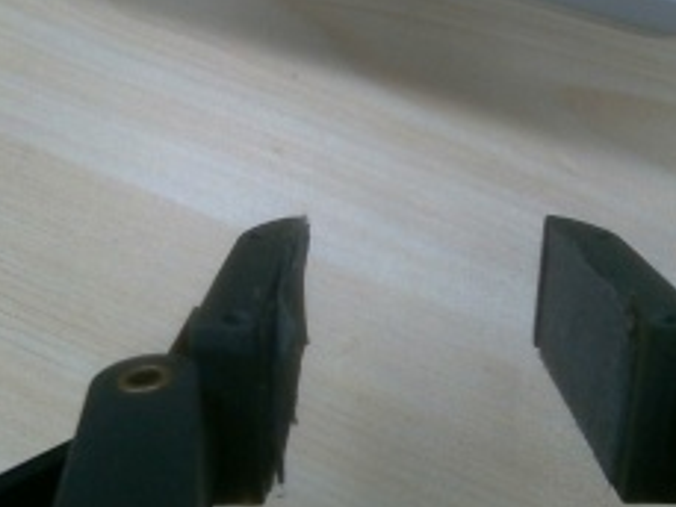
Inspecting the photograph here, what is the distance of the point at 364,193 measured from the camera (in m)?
0.16

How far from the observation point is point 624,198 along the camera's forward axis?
0.15 m

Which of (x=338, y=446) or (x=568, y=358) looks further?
(x=338, y=446)

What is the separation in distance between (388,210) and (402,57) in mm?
46

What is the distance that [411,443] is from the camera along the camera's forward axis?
5.60 inches

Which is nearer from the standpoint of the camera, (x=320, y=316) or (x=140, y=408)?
(x=140, y=408)

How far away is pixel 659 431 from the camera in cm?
7.3

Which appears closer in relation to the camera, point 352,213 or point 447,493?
point 447,493

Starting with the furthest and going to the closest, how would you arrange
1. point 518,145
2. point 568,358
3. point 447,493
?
point 518,145 → point 447,493 → point 568,358

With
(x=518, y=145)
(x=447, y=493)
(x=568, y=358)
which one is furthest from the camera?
(x=518, y=145)

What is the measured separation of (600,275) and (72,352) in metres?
0.13

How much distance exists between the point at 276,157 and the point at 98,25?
0.247 feet

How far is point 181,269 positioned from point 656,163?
121 millimetres

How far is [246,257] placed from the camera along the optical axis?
90 millimetres

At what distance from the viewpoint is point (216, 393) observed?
0.239 feet

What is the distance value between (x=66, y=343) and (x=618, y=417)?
0.435 ft

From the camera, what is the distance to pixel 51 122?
0.18 meters

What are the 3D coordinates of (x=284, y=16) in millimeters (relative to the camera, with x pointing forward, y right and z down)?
(184, -15, -69)

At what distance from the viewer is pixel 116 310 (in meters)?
0.16

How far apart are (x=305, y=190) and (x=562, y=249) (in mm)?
85

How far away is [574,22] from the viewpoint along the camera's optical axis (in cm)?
16.9

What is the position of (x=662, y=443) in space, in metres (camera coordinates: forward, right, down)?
(0.073, 0.037, 0.022)

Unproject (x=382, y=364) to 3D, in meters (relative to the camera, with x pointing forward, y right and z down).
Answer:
(0.149, 0.010, 0.025)
